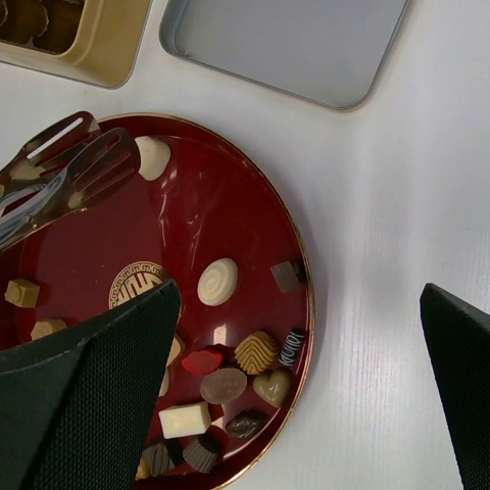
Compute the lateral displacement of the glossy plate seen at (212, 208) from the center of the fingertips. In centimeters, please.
left by 7.1
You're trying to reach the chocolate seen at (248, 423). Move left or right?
left
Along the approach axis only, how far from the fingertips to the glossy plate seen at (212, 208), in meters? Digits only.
0.140
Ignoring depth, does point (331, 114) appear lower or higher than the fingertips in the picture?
higher
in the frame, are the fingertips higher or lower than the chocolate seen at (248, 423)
higher
